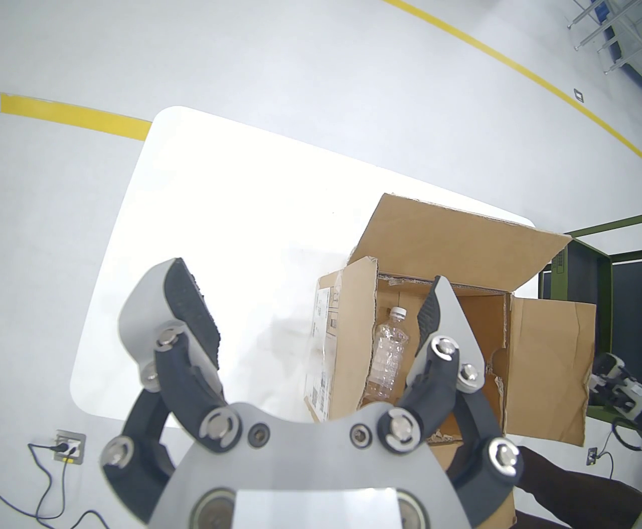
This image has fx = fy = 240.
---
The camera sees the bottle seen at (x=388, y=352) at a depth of 42 centimeters.
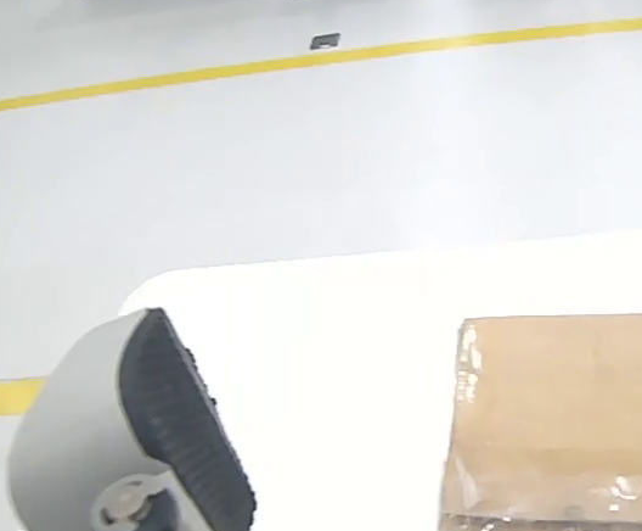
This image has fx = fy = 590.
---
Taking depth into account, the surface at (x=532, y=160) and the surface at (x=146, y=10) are 222 centimeters apart.
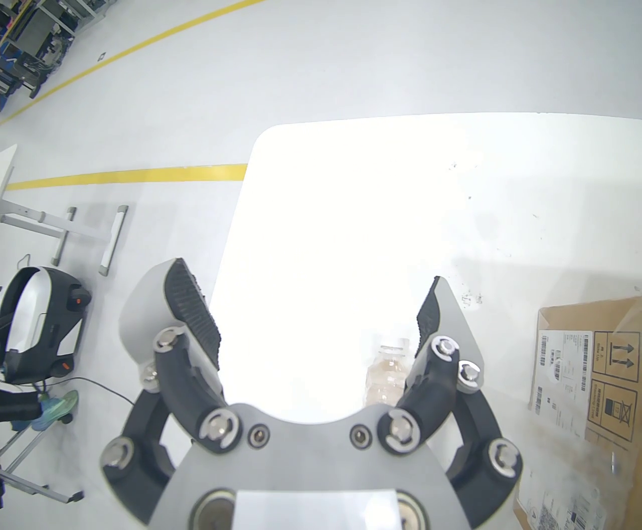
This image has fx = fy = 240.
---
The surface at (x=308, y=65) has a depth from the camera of 132 centimeters.
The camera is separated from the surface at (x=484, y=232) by 31 centimeters.
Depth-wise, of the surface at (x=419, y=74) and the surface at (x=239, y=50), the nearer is the surface at (x=419, y=74).
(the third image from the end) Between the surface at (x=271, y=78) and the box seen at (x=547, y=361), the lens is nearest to the box seen at (x=547, y=361).
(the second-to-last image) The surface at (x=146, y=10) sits 313 centimeters from the camera.
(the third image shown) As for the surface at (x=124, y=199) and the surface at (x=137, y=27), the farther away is the surface at (x=137, y=27).
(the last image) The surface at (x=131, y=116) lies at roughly 180 centimeters from the camera.
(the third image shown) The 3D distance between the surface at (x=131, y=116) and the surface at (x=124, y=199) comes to 77 centimeters.
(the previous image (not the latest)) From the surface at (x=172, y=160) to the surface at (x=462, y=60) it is 106 centimeters.
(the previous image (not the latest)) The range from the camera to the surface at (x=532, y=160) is 166 centimeters.
